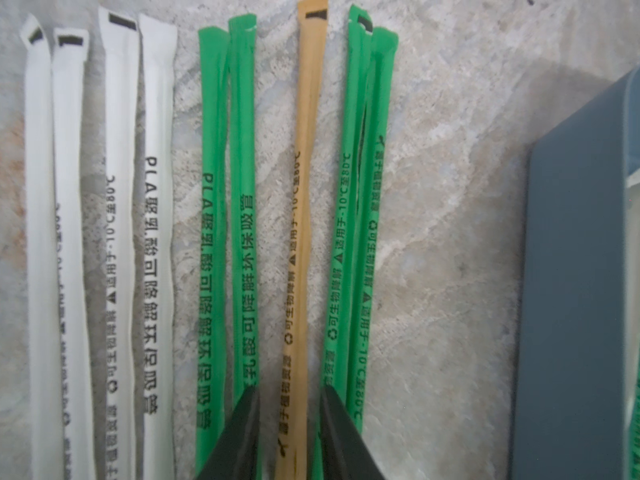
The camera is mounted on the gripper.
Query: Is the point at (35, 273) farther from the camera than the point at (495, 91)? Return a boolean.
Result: false
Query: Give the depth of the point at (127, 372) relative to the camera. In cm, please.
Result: 9.3
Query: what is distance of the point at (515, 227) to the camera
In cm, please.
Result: 14.4
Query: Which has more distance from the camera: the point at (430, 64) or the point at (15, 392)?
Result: point at (430, 64)
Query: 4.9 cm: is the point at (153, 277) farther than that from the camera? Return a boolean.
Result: true
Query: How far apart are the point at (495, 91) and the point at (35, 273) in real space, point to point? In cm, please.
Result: 22.4
